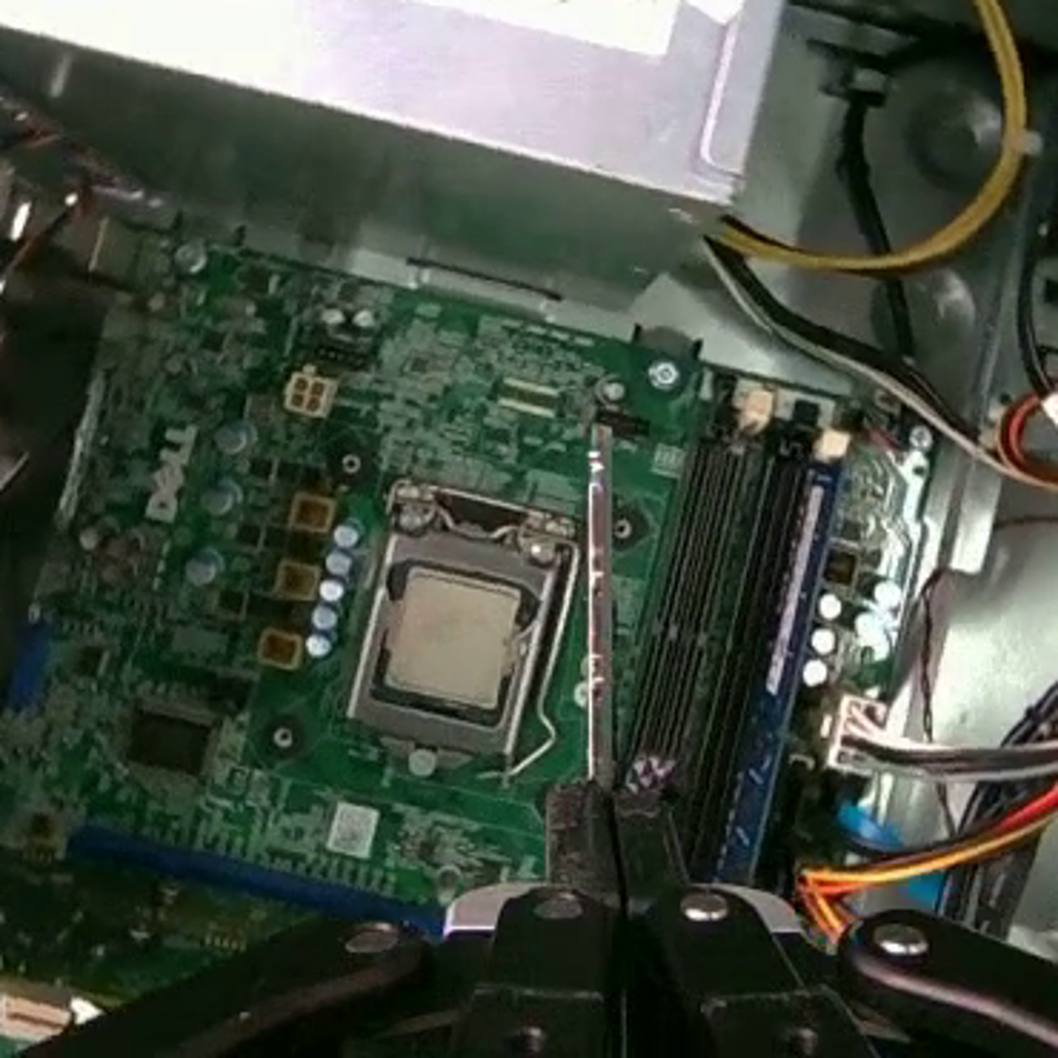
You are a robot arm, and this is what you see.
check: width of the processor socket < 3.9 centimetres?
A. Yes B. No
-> B.
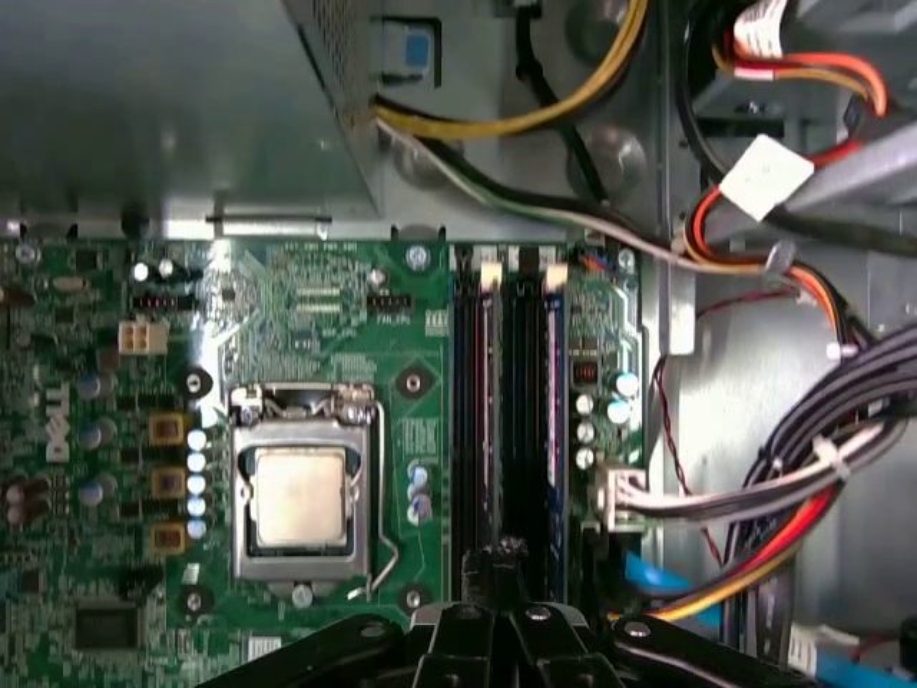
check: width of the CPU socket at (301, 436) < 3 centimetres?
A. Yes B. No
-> B.
